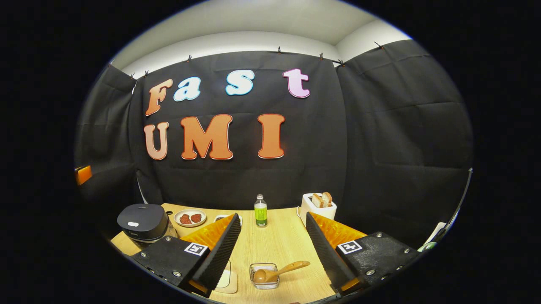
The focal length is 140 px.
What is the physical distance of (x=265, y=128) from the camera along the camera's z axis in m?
0.802

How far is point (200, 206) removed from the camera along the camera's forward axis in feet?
2.647

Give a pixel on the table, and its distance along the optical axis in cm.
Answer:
[279, 240], 47.6 cm

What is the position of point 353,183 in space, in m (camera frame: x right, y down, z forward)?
(0.566, 0.218, 0.790)

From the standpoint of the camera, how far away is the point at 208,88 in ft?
2.428

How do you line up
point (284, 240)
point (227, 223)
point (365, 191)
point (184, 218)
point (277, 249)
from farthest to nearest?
point (365, 191)
point (184, 218)
point (284, 240)
point (277, 249)
point (227, 223)

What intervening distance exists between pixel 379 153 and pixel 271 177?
69.1 centimetres

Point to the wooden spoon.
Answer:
(279, 271)

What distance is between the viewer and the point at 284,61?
2.538 feet

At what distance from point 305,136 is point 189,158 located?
76.7cm

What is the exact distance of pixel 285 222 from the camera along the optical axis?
0.638m

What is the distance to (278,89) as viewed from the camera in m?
0.789

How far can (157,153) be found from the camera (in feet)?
2.451

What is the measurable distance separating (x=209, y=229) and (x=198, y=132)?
31.84 inches

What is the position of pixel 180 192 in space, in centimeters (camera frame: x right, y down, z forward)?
(-66.7, 31.2, 78.7)

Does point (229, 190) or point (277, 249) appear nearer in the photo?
point (277, 249)

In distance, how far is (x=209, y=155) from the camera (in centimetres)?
78.1

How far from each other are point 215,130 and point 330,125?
749 mm

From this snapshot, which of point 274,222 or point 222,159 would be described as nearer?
point 274,222
